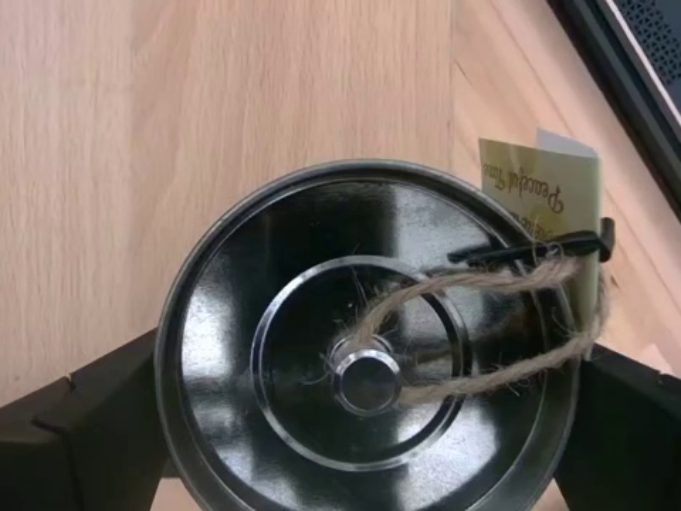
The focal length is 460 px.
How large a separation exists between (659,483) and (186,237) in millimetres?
147

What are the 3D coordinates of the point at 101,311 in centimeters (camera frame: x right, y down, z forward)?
(-8.8, 2.1, 16.3)

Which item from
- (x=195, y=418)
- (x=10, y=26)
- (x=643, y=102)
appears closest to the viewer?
(x=195, y=418)

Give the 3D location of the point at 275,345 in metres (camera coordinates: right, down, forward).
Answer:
(-0.012, 0.017, 0.084)

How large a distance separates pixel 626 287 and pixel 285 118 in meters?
0.300

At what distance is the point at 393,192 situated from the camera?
0.086 meters

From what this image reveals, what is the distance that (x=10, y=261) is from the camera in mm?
158

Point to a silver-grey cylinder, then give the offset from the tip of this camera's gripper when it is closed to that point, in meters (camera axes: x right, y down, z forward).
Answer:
(368, 385), offset (0.003, 0.004, -0.027)

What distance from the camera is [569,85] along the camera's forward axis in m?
0.340

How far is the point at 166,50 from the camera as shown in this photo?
0.536 ft

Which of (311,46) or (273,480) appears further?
(311,46)

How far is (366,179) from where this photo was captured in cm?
8.6

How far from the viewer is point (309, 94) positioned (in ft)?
0.560

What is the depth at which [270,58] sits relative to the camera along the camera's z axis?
169 mm

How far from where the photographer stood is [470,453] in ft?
0.285

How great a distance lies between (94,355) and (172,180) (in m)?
0.071

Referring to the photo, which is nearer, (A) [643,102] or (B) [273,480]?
(B) [273,480]

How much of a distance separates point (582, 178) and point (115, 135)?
150mm
